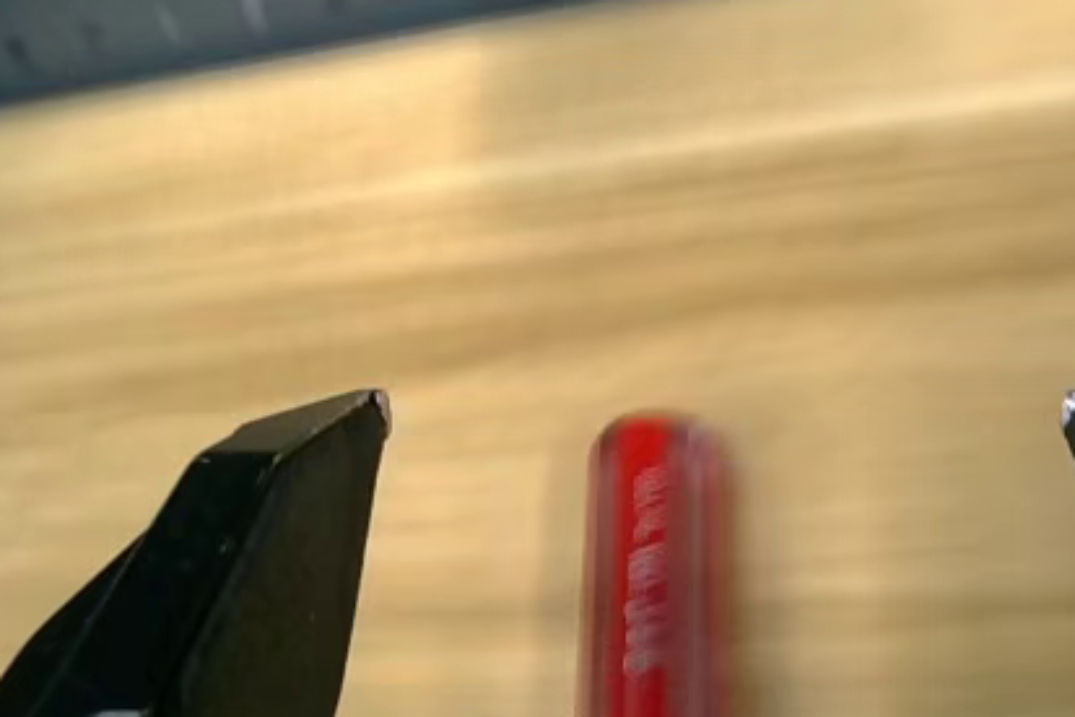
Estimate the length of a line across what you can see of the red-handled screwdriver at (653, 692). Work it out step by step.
Physical size ≈ 2.2 cm
Edges: (583, 689), (725, 696)
Size in pixels = √((725 - 583)² + (696 - 689)²) = 142 px
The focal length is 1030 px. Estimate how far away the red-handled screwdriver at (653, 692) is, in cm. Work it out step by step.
Depth = focal length · physical size / size in pixels = 1030 · 2.2 / 142 = 16.0 cm
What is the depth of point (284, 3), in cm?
27.2
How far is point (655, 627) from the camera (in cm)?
16.1
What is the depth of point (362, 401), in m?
0.098
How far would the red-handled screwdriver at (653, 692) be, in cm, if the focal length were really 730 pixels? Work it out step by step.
Depth = focal length · physical size / size in pixels = 730 · 2.2 / 142 = 11.3 cm
